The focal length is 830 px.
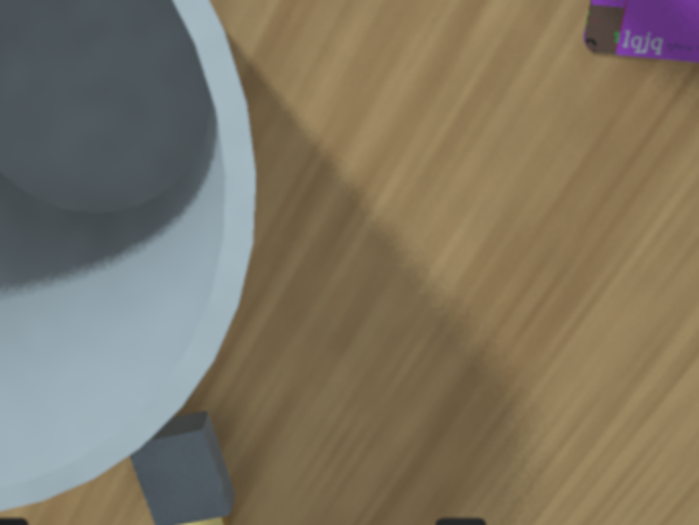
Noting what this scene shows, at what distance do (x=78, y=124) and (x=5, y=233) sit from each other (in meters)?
0.027

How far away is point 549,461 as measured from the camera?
0.194m

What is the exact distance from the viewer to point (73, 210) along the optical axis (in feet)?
0.550

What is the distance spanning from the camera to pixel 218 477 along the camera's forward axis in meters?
0.183

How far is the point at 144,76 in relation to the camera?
0.525 feet

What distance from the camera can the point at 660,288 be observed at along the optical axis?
182 millimetres

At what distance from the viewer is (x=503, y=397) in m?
0.189

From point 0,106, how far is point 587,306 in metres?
0.128

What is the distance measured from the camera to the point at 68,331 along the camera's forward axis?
0.124 meters

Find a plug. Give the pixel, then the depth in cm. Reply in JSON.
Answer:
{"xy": [188, 486], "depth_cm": 18.3}

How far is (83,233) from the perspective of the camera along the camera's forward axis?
6.25 inches

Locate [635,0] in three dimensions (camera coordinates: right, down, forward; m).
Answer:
(0.054, -0.049, 0.163)

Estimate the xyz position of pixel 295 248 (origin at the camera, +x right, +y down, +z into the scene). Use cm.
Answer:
(-1.1, -0.3, 17.7)
